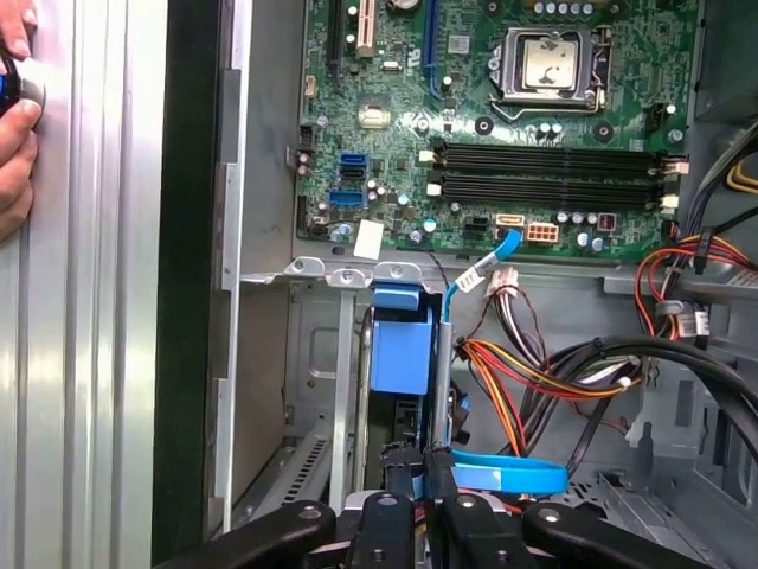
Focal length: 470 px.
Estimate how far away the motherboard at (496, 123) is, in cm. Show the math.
True span ≈ 24.7 cm
Opposite edges: (301, 114), (685, 132)
Apparent span = √((685 − 301)² + (132 − 114)²) = 384 px
Distance from the camera = focal length × true span ÷ apparent span = 470 × 24.7 ÷ 384 = 30.2 cm
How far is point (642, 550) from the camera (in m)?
0.094
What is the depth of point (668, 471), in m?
0.290
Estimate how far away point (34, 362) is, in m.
0.358
